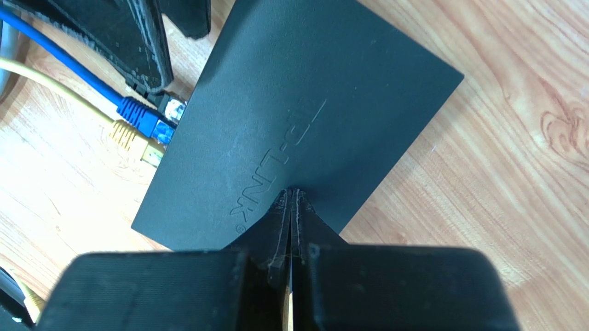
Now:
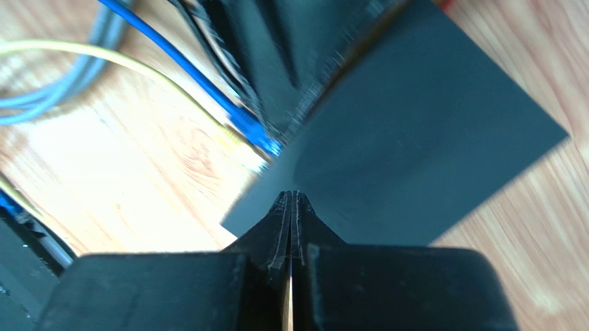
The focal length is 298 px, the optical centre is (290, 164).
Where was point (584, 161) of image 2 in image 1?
[519, 117]
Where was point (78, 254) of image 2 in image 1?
[27, 286]
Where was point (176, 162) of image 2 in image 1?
[105, 173]
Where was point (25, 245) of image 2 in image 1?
out of view
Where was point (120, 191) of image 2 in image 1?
[56, 211]
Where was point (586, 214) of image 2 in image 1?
[531, 172]
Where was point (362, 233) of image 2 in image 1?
hidden
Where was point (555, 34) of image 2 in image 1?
out of view
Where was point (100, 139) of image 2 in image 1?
[26, 160]
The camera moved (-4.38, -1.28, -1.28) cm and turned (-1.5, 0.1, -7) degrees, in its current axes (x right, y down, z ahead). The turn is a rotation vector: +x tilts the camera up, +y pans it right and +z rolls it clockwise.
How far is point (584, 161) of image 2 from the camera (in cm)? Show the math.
In image 1: (519, 117)
Lens distortion: small
With the camera's turn undone = (519, 117) rotated by (1.5, -0.1, 7) degrees = (523, 137)
Shift in x = 523 - 584 = -61 px
Pixels from centre = 523 - 290 = 233 px
Depth = (focal length × move right - pixels from centre × move ahead) / shift = (298 × (-4.38) - 233 × (-1.28)) / (-61) = (-1305.24 - (-298.24)) / (-61) = -1007 / (-61) = 16.5 cm
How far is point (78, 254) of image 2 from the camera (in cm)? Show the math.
In image 1: (27, 286)
Lens distortion: small
With the camera's turn undone = (27, 286) rotated by (1.5, -0.1, 7) degrees = (16, 245)
Shift in x = 16 - 78 = -62 px
Pixels from centre = 16 - 290 = -274 px
Depth = (focal length × move right - pixels from centre × move ahead) / shift = (298 × (-4.38) - (-274) × (-1.28)) / (-62) = (-1305.24 - 350.72) / (-62) = -1655.96 / (-62) = 26.7 cm
